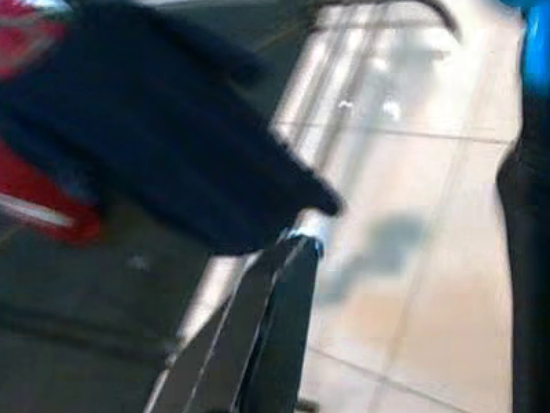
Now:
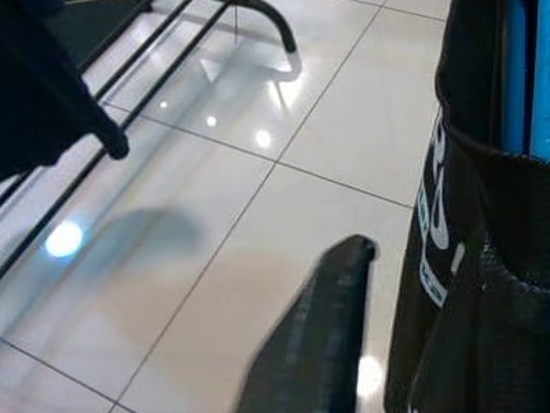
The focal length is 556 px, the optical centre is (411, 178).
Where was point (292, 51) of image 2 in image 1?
[454, 29]
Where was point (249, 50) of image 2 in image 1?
[412, 38]
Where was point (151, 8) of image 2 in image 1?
[320, 27]
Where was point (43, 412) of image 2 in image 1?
[331, 392]
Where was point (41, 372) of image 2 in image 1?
[322, 362]
